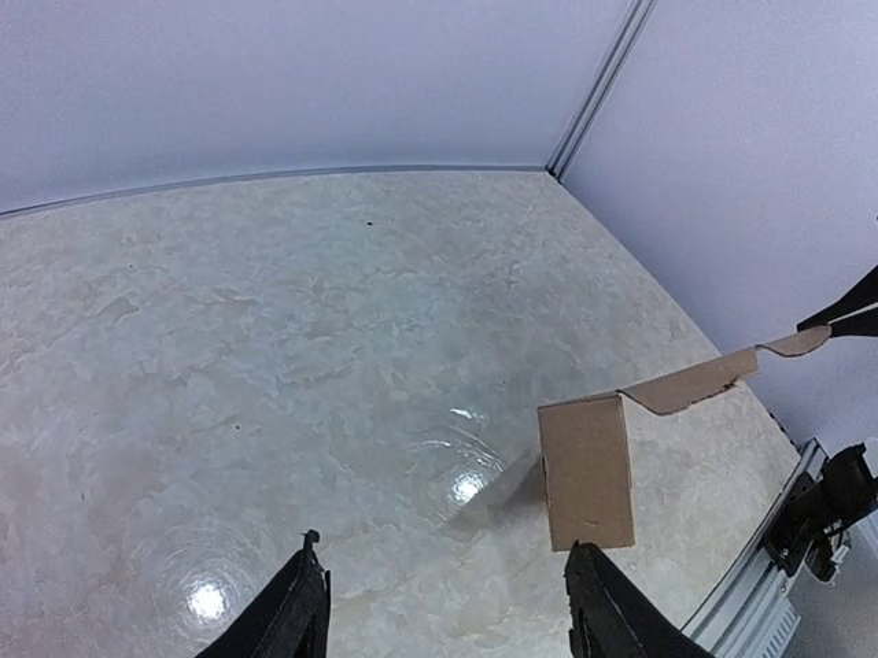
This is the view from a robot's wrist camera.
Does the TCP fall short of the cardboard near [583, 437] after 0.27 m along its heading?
nope
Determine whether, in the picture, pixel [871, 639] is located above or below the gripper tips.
Pixel [871, 639] appears below the gripper tips in the picture.
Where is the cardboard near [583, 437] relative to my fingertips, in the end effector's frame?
Measured from the fingertips in gripper coordinates, the cardboard near [583, 437] lies 0.083 m to the right, 0.088 m down and 0.152 m forward.
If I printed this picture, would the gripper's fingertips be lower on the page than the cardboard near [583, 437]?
Yep.
